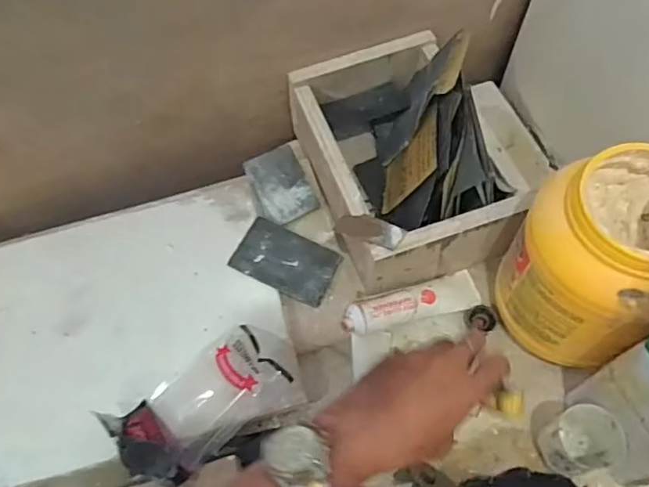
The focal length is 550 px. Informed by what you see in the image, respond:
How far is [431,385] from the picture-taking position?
1.374 feet

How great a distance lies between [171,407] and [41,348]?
0.592ft

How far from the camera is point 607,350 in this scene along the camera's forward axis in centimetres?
53.1

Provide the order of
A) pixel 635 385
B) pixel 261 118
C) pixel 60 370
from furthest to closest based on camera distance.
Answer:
pixel 261 118
pixel 60 370
pixel 635 385

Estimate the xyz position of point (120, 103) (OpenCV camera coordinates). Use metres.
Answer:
(-0.243, -0.166, 0.645)

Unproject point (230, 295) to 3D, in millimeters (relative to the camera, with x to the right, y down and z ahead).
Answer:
(-108, 60, 629)

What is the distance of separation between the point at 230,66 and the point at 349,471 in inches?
19.10

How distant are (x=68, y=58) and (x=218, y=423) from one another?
408mm

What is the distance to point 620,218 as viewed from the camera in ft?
1.721

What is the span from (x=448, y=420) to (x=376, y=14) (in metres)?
0.480

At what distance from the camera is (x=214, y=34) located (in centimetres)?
61.1

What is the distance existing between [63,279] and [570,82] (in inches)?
26.88

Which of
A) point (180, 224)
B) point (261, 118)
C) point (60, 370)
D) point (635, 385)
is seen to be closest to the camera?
point (635, 385)

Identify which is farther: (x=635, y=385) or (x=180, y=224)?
(x=180, y=224)

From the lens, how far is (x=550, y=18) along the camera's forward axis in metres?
0.706

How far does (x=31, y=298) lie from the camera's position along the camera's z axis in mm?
647

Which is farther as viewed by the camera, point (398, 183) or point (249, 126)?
point (249, 126)

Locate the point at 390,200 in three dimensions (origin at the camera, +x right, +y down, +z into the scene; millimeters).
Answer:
(80, -52, 668)

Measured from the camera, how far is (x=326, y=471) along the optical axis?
37.3 centimetres

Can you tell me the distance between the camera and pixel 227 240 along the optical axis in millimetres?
666

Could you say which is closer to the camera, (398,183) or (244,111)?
(398,183)

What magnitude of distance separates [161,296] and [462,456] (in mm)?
377

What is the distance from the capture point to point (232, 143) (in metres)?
0.807
